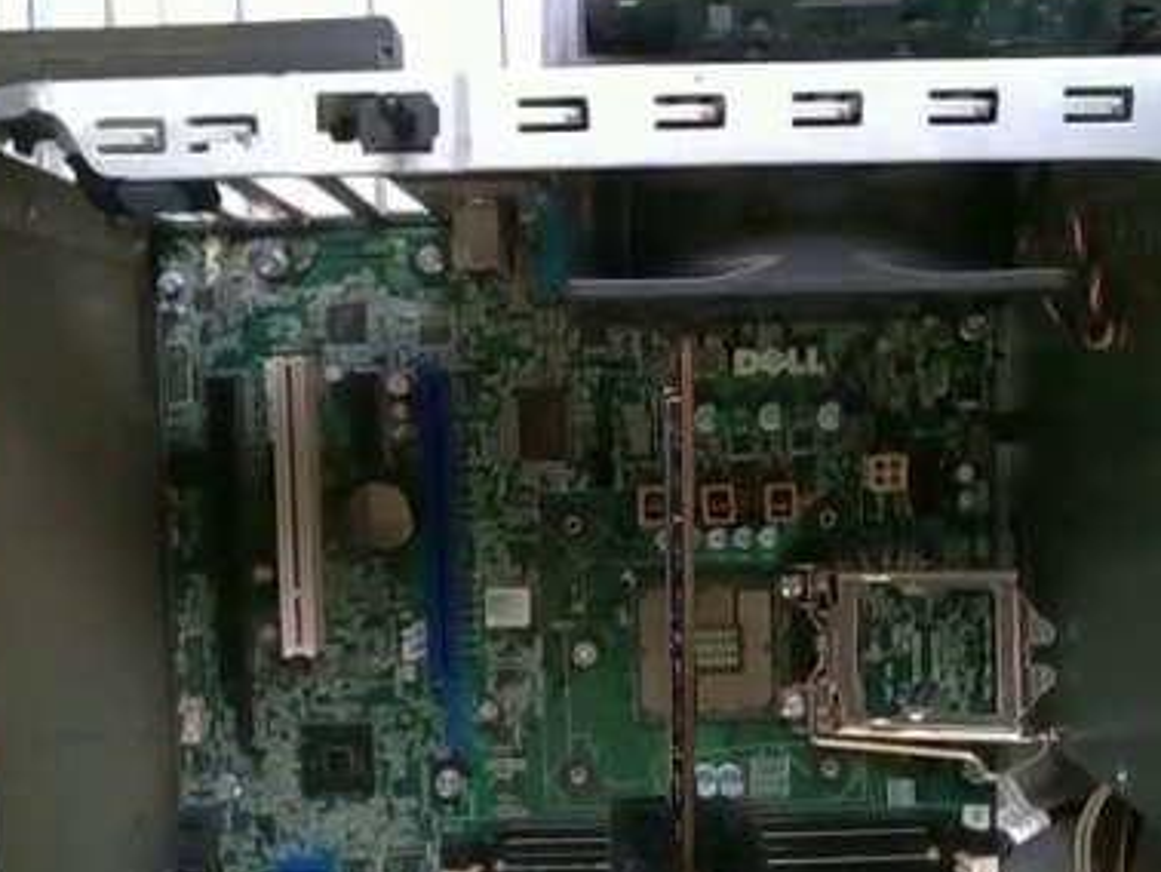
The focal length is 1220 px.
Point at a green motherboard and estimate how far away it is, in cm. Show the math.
Location: (462, 680)
Edges: (173, 599), (1007, 550)
Size in pixels = √((1007 − 173)² + (599 − 550)²) = 835 px
Actual size ≈ 24.6 cm
Depth = focal length × actual size ÷ size in pixels = 1220 × 24.6 ÷ 835 = 35.9 cm
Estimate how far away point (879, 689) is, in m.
0.359
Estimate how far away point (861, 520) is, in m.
0.357
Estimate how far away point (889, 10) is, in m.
0.303
